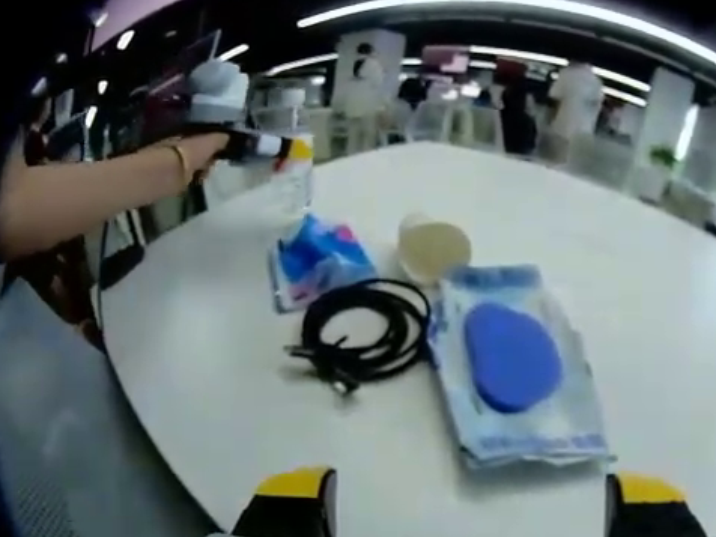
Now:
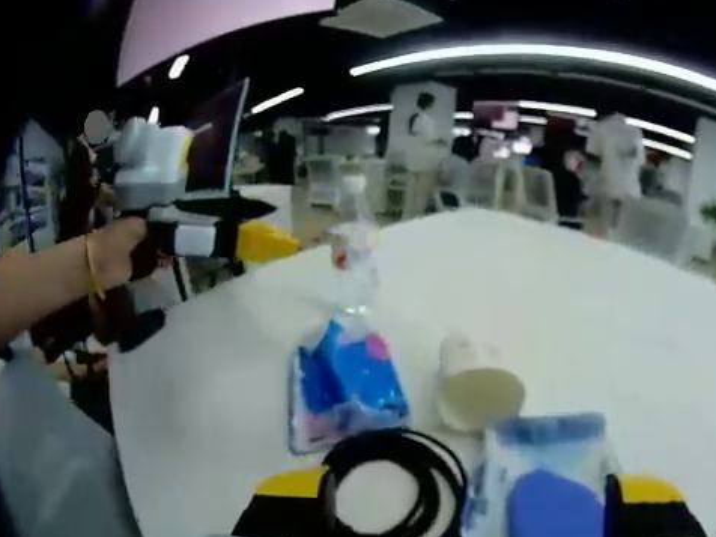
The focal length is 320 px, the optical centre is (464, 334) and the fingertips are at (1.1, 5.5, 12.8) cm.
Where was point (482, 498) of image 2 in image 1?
[442, 321]
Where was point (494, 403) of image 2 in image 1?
[446, 258]
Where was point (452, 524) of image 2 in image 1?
[419, 339]
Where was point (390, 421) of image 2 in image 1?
[363, 274]
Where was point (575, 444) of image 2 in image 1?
[516, 289]
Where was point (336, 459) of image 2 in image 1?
[318, 306]
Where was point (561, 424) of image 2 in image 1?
[503, 273]
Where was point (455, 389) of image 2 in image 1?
[414, 244]
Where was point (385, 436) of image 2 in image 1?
[358, 289]
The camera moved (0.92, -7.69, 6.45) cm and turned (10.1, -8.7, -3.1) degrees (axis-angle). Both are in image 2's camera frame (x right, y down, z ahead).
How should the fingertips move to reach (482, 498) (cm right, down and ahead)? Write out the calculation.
Same point in image 1: (442, 321)
Lens distortion: too large to triangulate
Depth ≈ 19.7 cm
Right of the camera ≈ 1.2 cm
Down from the camera ≈ 11.2 cm
Offset = (right, down, depth) - fingertips = (1.2, 11.2, 19.7) - (1.1, 5.5, 12.8) = (0.1, 5.7, 6.9) cm
Between the fingers? no
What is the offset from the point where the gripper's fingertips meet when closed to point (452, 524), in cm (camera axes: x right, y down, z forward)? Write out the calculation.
Same point in image 1: (419, 339)
Lens distortion: too large to triangulate
Depth ≈ 18.1 cm
Right of the camera ≈ -0.8 cm
Down from the camera ≈ 12.4 cm
Offset = (right, down, depth) - fingertips = (-0.8, 12.4, 18.1) - (1.1, 5.5, 12.8) = (-1.9, 6.9, 5.3) cm
Between the fingers? no
